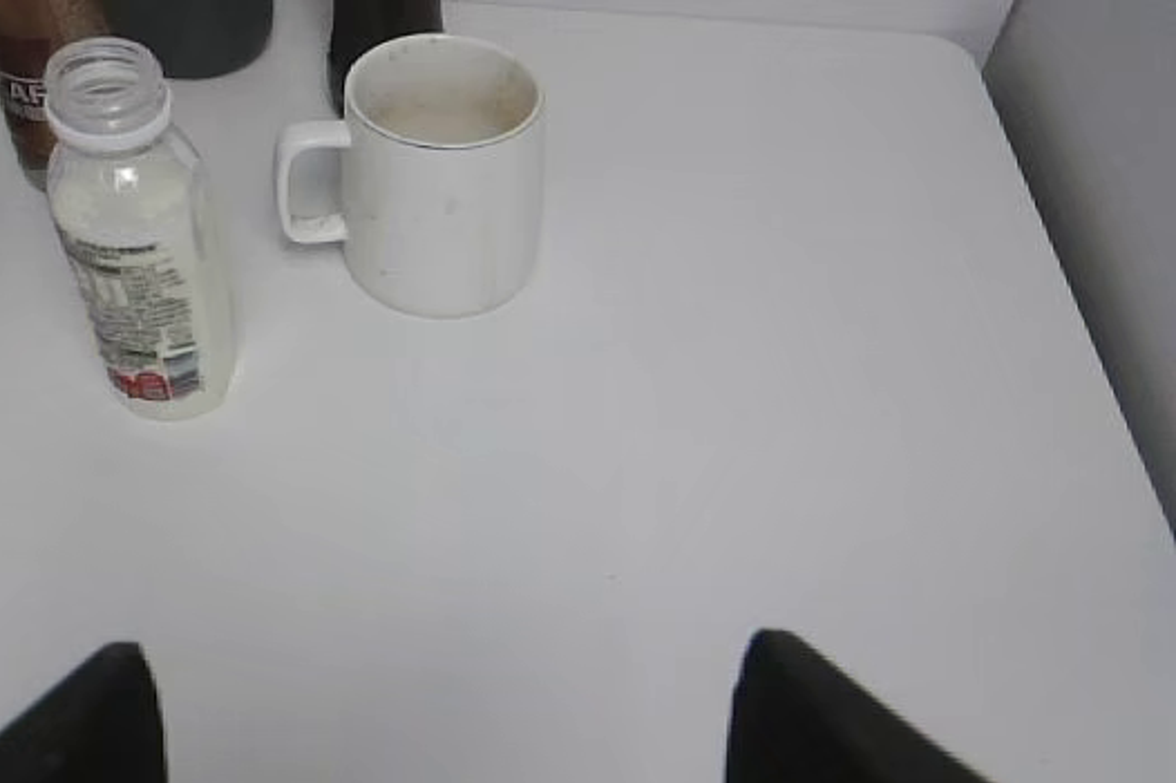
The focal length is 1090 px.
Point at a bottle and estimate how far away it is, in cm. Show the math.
Position in the image: (130, 202)
Opposite edges: (66, 250), (209, 205)
Size in pixels = √((209 − 66)² + (250 − 205)²) = 150 px
Physical size ≈ 5.1 cm
Distance from the camera = focal length × physical size / size in pixels = 1090 × 5.1 / 150 = 37.1 cm
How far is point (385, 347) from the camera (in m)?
0.469
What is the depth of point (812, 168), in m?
0.557
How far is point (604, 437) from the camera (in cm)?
44.4
